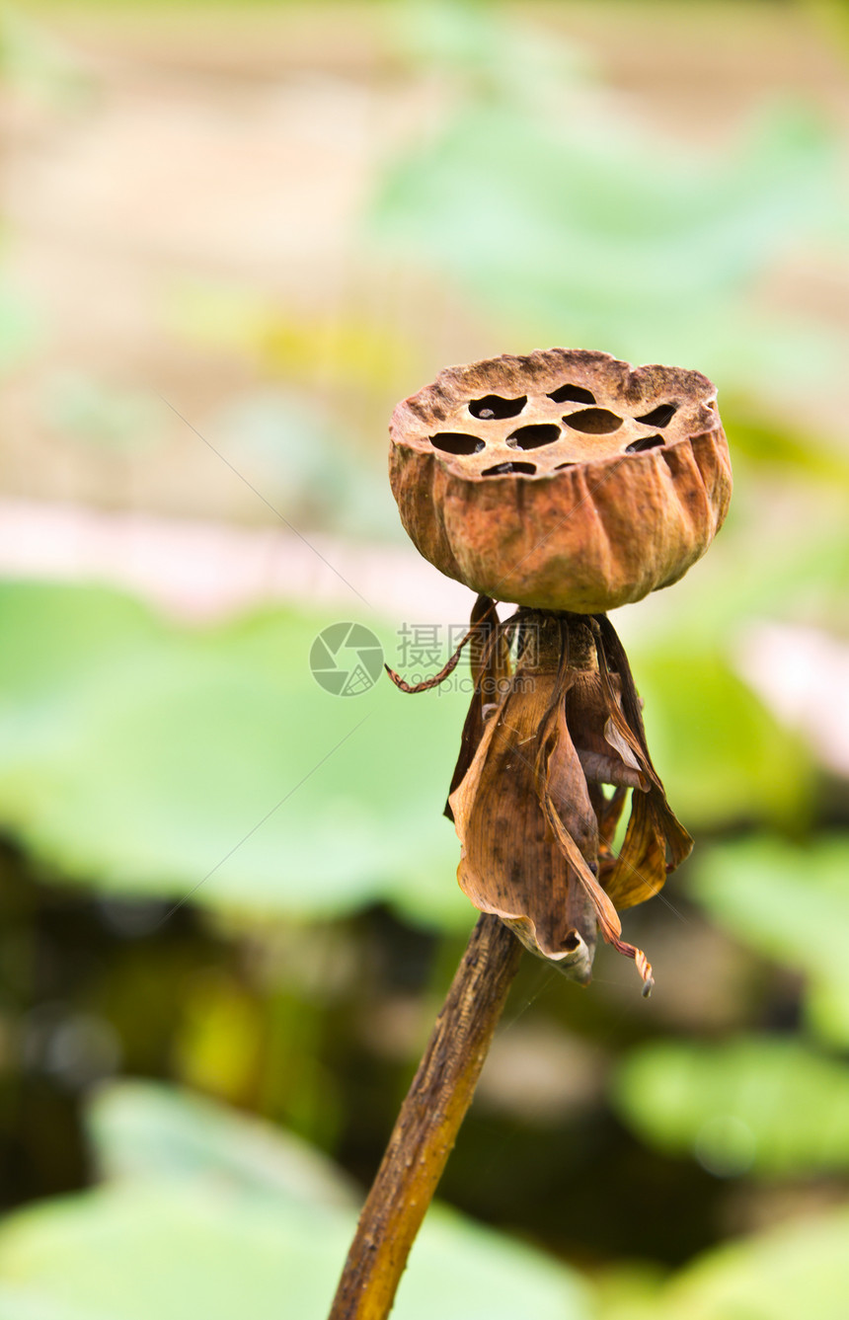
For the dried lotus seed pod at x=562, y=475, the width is 6.8cm.
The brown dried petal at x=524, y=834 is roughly 2.8cm across.
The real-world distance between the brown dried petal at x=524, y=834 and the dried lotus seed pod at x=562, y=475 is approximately 8.0cm.
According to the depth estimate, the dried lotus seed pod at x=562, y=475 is 35.5cm from the camera.
